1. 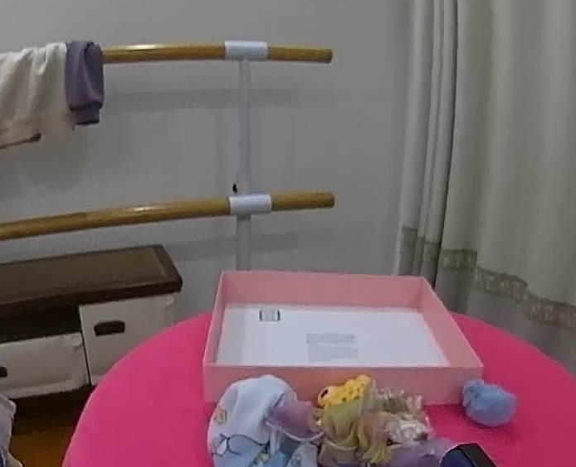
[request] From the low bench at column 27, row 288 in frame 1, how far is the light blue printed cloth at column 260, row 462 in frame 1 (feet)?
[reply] About 4.3 feet apart.
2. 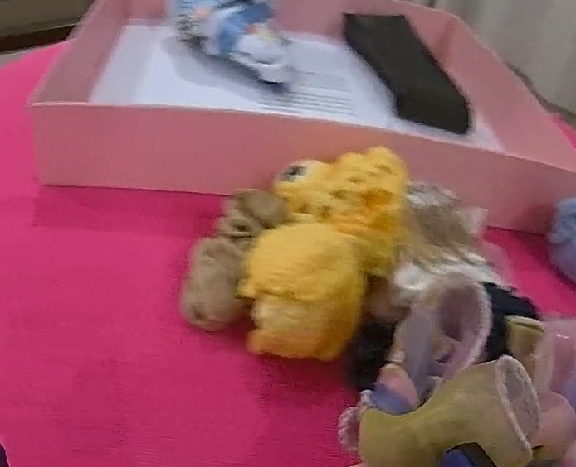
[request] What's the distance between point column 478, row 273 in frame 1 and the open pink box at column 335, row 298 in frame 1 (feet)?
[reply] roughly 3.6 feet
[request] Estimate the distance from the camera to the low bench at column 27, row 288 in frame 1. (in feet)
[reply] It's roughly 5.0 feet from the lens.
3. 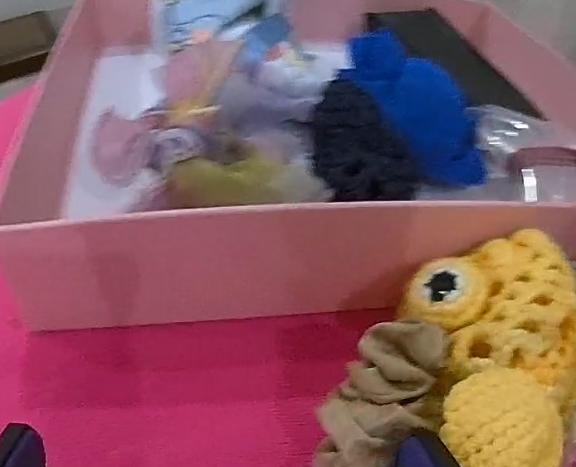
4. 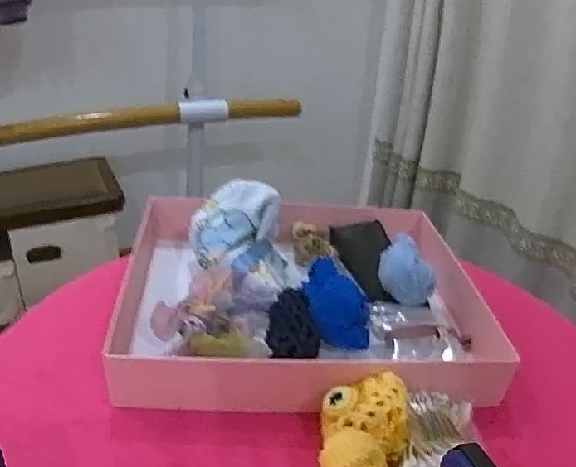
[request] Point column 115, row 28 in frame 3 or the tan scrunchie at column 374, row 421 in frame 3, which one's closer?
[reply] The tan scrunchie at column 374, row 421 in frame 3 is the nearer one.
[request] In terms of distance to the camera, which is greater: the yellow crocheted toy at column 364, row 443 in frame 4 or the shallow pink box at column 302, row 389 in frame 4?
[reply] The shallow pink box is deeper.
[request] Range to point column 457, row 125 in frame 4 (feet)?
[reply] Somewhere near 5.2 feet.
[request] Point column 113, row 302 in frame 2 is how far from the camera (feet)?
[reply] Roughly 0.7 feet from the viewpoint.
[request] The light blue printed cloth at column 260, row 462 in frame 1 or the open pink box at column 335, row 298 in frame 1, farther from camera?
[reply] That would be the open pink box.
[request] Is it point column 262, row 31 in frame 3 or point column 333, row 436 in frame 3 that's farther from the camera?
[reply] Point column 262, row 31 in frame 3 is further away.
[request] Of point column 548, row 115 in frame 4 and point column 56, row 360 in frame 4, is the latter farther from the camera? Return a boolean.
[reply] False
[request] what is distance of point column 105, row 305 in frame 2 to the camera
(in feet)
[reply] Somewhere near 0.7 feet.
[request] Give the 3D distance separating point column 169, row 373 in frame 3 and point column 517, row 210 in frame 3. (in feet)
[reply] Approximately 0.4 feet.
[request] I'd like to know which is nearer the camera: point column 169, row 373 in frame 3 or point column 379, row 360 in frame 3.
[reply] Should be point column 379, row 360 in frame 3.
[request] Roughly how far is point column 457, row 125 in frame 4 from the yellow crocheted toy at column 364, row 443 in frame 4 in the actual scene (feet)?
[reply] 4.8 feet or so.
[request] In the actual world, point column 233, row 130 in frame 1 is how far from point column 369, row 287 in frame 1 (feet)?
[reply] The distance is about 4.1 feet.
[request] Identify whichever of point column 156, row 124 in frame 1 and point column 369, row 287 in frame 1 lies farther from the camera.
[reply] point column 156, row 124 in frame 1
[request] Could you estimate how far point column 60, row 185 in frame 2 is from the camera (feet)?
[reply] Somewhere near 0.9 feet.
